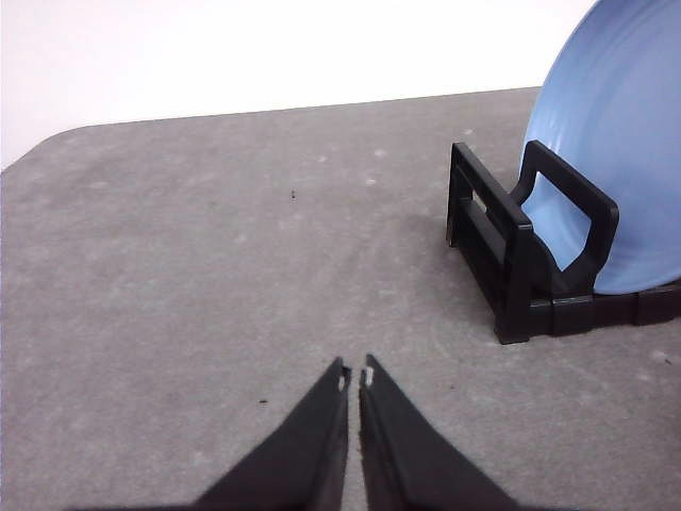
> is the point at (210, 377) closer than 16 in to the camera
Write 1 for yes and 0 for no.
1
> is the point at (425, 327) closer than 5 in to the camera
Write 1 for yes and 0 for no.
0
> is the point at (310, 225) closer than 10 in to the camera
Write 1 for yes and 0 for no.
0
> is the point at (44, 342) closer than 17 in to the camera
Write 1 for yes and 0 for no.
1
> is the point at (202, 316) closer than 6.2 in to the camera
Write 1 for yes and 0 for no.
0
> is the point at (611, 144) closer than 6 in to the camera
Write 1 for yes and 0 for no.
0
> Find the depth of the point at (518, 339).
about 11.0 in
